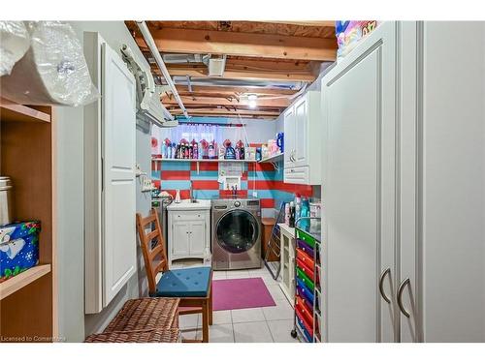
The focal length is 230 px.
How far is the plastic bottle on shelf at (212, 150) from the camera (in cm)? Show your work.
Edges: (212, 141), (212, 158)
True size ~ 31.9 cm
Size in the image = 158 - 141 = 17 px
Distance = focal length * true size / size in the image = 230 * 31.9 / 17 = 431.6 cm
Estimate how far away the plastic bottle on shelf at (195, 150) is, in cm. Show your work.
Edges: (194, 139), (194, 159)
True size ~ 35.4 cm
Size in the image = 159 - 139 = 20 px
Distance = focal length * true size / size in the image = 230 * 35.4 / 20 = 407.1 cm
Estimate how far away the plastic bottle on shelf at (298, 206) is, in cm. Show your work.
Edges: (298, 194), (296, 221)
True size ~ 33.1 cm
Size in the image = sqrt((298 - 296)**2 + (221 - 194)**2) = 27 px
Distance = focal length * true size / size in the image = 230 * 33.1 / 27 = 282.0 cm
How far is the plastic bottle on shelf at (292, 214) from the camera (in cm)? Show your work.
Edges: (292, 201), (291, 227)
True size ~ 32.2 cm
Size in the image = sqrt((292 - 291)**2 + (227 - 201)**2) = 26 px
Distance = focal length * true size / size in the image = 230 * 32.2 / 26 = 284.8 cm
